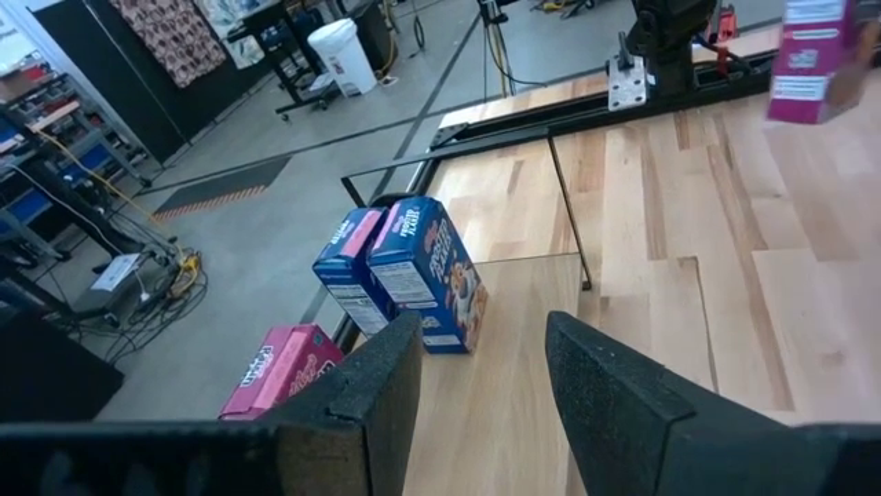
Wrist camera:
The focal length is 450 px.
Q1. If the image centre were the origin and the x-axis pointed left, would the pink box near (298, 356)'s x value be positive or negative?
A1. positive

Q2. Which half of the photo, left or right, would you crop off to get rid of the pink box near (298, 356)?
A2. left

